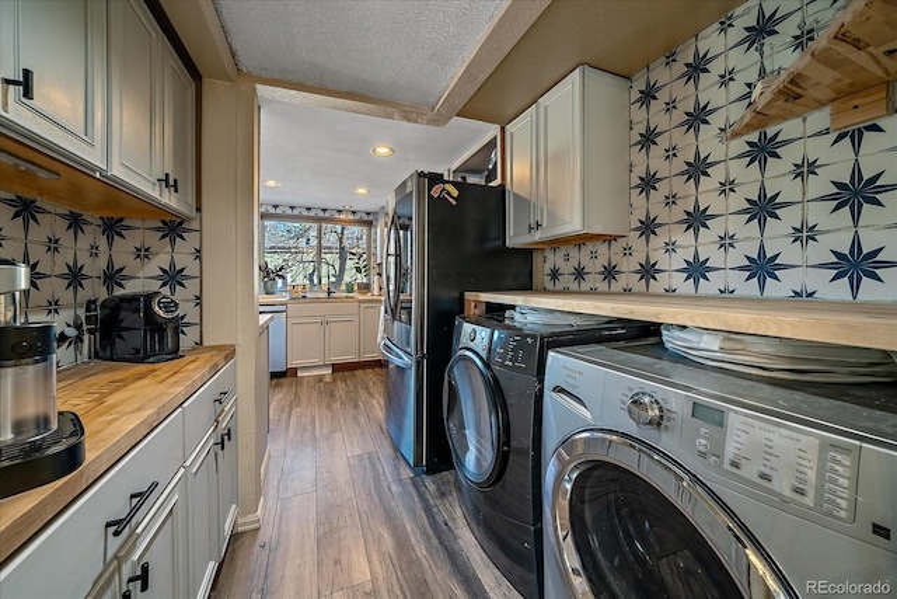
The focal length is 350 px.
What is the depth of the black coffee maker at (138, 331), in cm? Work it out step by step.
Endpoints: (96, 326), (180, 326)
Physical size ≈ 30.0 cm
Size in the image = 180 − 96 = 84 px
Depth = focal length × physical size / size in the image = 350 × 30.0 / 84 = 125.0 cm
